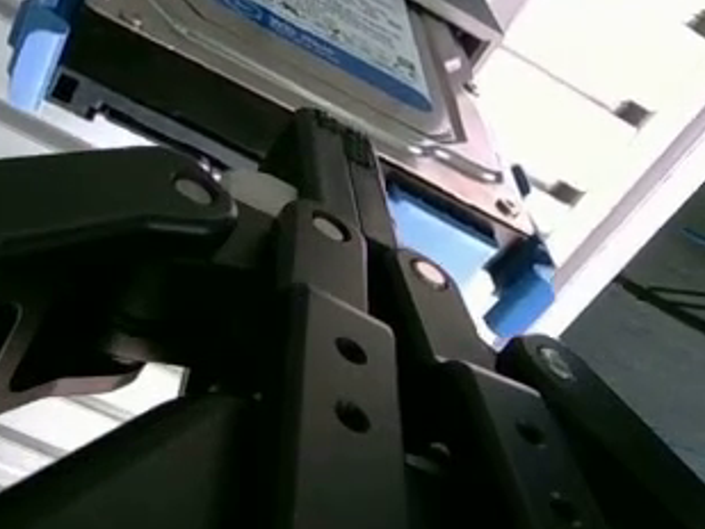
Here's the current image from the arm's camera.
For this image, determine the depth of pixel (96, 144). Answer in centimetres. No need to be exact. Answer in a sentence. From where the picture was taken, pixel (96, 144) is about 34cm away.
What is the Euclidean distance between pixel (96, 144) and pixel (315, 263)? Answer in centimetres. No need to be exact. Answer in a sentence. Taking depth into account, pixel (96, 144) and pixel (315, 263) are 26cm apart.
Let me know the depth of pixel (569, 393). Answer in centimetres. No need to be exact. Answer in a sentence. Pixel (569, 393) has a depth from the camera of 11cm.
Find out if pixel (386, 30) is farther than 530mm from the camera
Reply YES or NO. NO
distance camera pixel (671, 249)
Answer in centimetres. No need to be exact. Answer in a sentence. Along the camera's viewing axis, pixel (671, 249) is 139cm out.
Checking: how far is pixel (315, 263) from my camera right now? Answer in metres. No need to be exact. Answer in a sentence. Looking through the camera, pixel (315, 263) is about 0.11m away.
